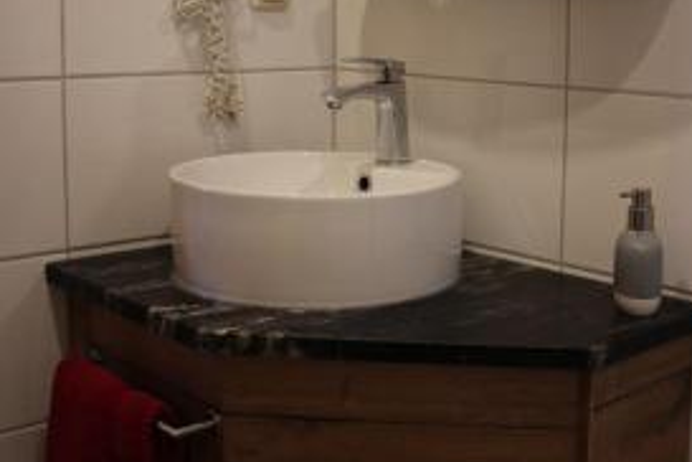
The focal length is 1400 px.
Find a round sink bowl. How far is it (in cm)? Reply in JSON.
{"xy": [315, 229], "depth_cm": 178.9}
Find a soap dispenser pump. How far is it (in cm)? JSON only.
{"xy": [637, 257], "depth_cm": 180.5}
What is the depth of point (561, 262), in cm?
204.7
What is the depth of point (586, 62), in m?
1.994
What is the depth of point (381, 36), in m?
2.309
